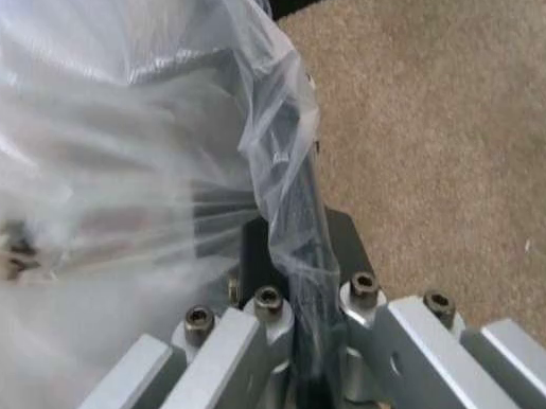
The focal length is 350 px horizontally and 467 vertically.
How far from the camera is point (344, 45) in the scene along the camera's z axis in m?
0.440

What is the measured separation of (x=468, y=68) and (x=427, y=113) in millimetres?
59

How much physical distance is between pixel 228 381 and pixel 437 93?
40.4 centimetres

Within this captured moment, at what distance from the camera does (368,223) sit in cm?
38.6

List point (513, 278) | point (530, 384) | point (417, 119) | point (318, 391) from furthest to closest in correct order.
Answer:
1. point (417, 119)
2. point (513, 278)
3. point (318, 391)
4. point (530, 384)

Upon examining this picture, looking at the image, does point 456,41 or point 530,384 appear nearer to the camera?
point 530,384

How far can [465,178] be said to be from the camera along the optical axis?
0.373 m

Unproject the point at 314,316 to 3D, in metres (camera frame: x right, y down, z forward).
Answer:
(0.011, 0.022, 0.091)

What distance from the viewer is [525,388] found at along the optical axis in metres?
0.068

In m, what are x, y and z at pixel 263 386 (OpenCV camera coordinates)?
(-0.003, 0.034, 0.085)

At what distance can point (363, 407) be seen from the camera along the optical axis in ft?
0.303

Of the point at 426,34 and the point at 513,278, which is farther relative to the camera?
the point at 426,34

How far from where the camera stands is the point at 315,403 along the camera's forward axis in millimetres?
90

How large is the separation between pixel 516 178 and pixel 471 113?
0.220 ft

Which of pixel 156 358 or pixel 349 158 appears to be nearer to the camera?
pixel 156 358

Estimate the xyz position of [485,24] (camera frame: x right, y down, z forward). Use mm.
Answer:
(240, -153, 404)

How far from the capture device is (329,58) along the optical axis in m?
0.440

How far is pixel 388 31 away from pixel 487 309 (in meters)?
0.259

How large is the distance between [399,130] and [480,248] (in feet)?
0.406

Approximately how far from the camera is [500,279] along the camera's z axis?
346mm

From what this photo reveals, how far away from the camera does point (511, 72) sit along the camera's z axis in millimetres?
386

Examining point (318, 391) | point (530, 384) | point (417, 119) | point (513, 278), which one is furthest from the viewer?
point (417, 119)

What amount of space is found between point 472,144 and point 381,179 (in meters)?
0.096
